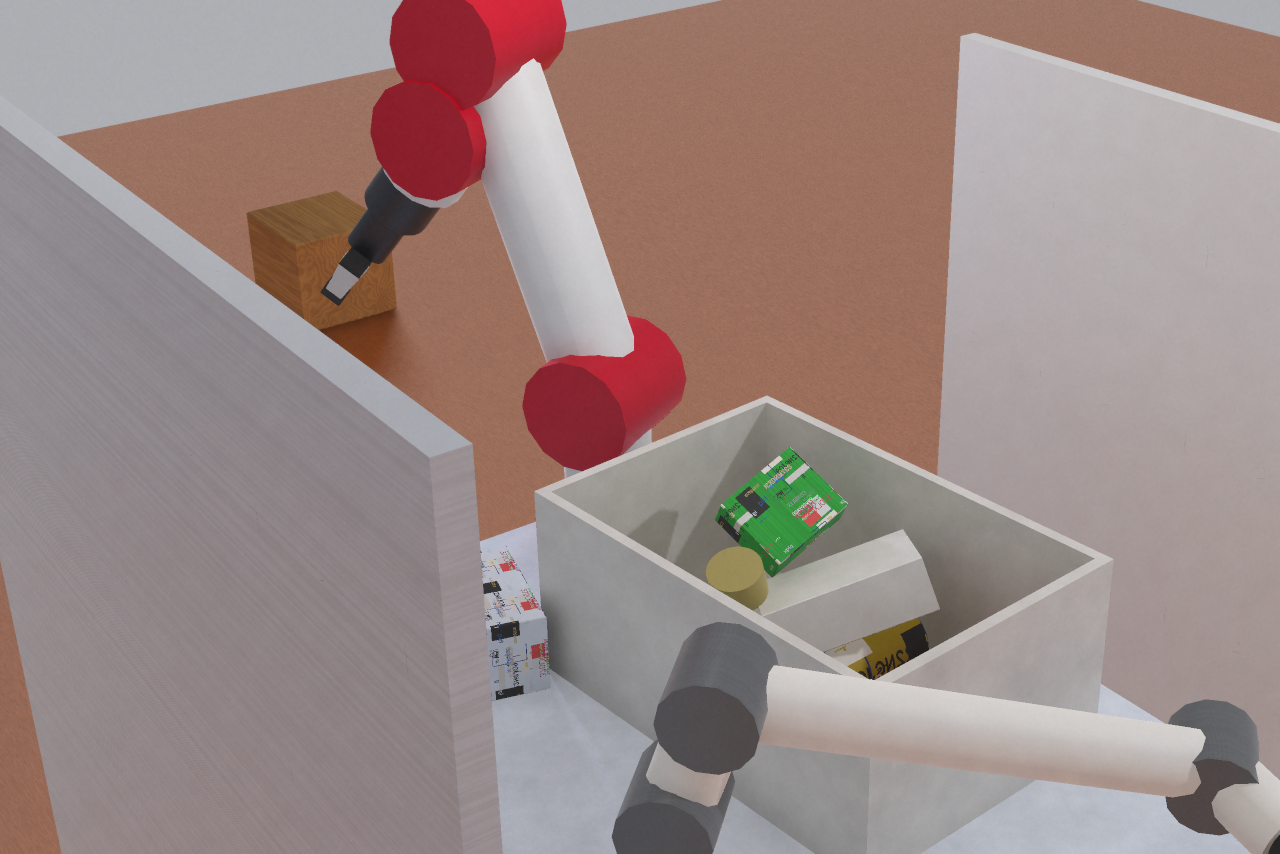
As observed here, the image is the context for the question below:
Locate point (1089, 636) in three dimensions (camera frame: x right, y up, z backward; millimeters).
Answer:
(342, -160, -1437)

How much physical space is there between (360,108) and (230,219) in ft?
3.246

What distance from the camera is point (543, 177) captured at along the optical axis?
5.325 ft

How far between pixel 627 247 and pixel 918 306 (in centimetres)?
80.8

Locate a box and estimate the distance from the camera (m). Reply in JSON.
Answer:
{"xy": [852, 593], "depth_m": 1.473}

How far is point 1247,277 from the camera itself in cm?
171.5

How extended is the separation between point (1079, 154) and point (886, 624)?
0.606 m

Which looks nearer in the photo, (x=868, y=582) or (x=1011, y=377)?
(x=868, y=582)

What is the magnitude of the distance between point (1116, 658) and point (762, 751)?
2.410ft

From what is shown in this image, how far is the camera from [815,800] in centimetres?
136.6

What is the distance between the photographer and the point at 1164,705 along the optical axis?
196.4cm

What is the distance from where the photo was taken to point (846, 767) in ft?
4.346

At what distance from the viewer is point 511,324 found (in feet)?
14.532

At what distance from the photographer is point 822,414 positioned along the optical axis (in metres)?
3.973

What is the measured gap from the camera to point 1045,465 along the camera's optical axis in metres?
2.013

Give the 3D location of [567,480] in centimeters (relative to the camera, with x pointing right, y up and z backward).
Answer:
(-6.0, -4.4, -155.3)

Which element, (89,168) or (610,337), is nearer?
(89,168)

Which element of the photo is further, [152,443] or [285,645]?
[152,443]
